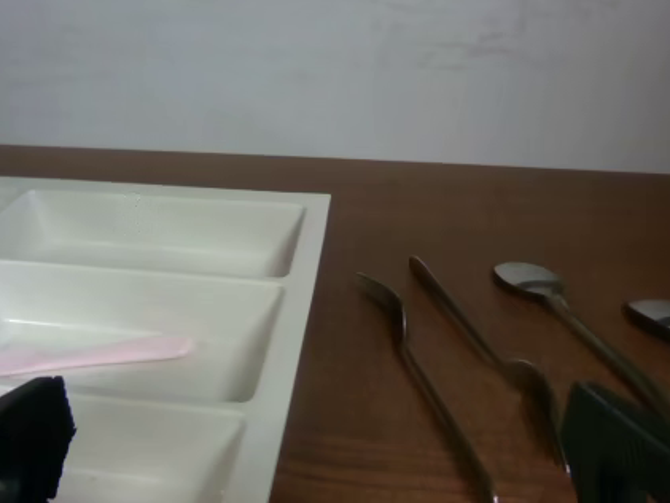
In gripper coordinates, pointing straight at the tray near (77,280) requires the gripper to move down.
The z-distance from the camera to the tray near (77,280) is 350 millimeters.
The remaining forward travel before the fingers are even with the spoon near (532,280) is 274 millimeters.
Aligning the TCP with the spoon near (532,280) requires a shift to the right.
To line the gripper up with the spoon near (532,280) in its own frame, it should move 171 millimeters right and 143 millimeters down.
